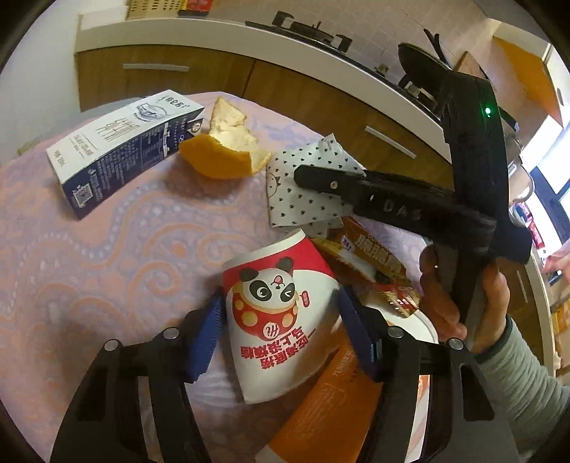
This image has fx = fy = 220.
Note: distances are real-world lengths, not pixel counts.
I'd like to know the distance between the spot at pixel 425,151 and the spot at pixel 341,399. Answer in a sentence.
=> Going straight from the spot at pixel 425,151 to the spot at pixel 341,399 covers 49.4 centimeters.
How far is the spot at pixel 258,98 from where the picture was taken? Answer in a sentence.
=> The image puts the spot at pixel 258,98 at a depth of 32.5 centimeters.
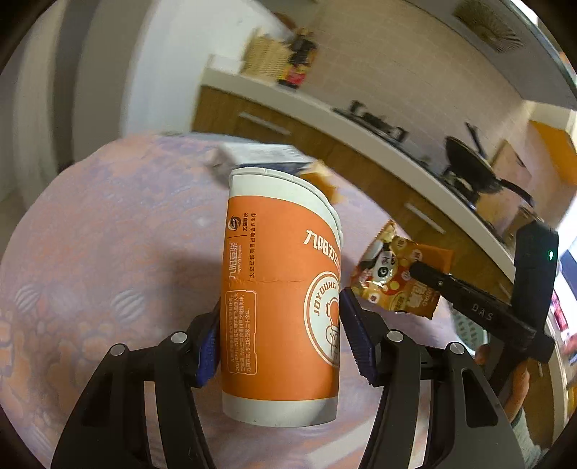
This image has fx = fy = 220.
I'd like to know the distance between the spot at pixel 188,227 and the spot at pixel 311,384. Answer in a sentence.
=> Going straight from the spot at pixel 188,227 to the spot at pixel 311,384 covers 16.6 centimeters.
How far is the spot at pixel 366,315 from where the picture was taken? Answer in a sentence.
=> The image puts the spot at pixel 366,315 at a depth of 8.9 centimeters.
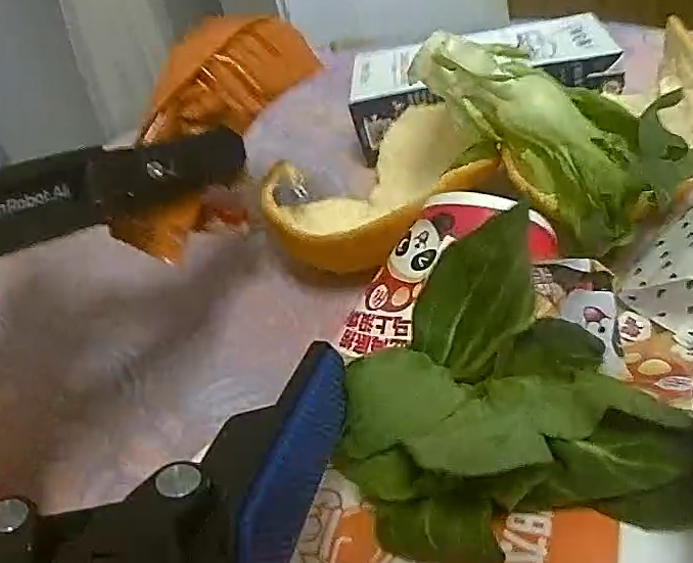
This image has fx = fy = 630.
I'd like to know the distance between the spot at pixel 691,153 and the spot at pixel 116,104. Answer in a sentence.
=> Going straight from the spot at pixel 691,153 to the spot at pixel 116,104 covers 83.5 centimeters.
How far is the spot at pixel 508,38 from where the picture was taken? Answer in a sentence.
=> The image puts the spot at pixel 508,38 at a depth of 29.4 centimeters.
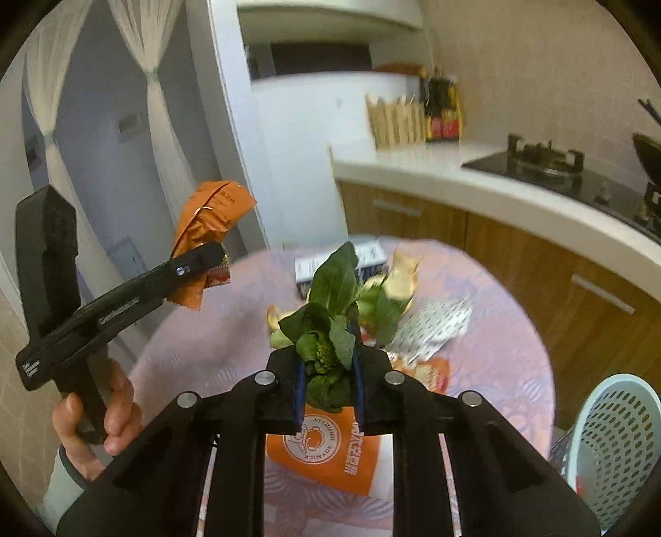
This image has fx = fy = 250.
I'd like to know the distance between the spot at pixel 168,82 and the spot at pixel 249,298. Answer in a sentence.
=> Going straight from the spot at pixel 168,82 to the spot at pixel 249,298 covers 79.1 centimeters.
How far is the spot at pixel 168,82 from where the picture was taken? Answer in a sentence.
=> The image puts the spot at pixel 168,82 at a depth of 54.0 centimeters.
